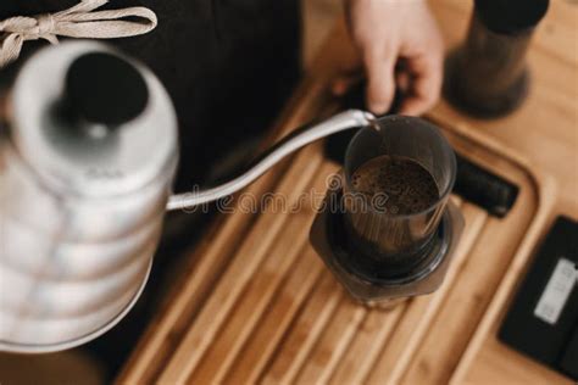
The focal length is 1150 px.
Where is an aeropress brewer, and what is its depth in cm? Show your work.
Location: (392, 213)
Opposite edges: (372, 303), (409, 118)
Span in pixels = sqrt((409 - 372)^2 + (303 - 118)^2) = 189 px
True span: about 11.8 cm
Distance from the camera = focal length * true span / span in pixels = 1150 * 11.8 / 189 = 71.8 cm
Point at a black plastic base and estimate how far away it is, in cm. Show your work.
Location: (384, 274)
Opposite edges: (320, 256), (449, 262)
Span in pixels = sqrt((449 - 320)^2 + (262 - 256)^2) = 129 px
True span: about 8.4 cm
Distance from the camera = focal length * true span / span in pixels = 1150 * 8.4 / 129 = 74.9 cm
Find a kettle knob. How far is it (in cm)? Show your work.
Location: (104, 90)
Opposite edges: (66, 83), (148, 99)
Span in pixels = sqrt((148 - 66)^2 + (99 - 83)^2) = 84 px
True span: about 3.8 cm
Distance from the camera = focal length * true span / span in pixels = 1150 * 3.8 / 84 = 52.0 cm
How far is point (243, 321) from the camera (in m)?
0.809
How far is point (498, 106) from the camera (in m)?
0.873
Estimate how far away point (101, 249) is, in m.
0.555
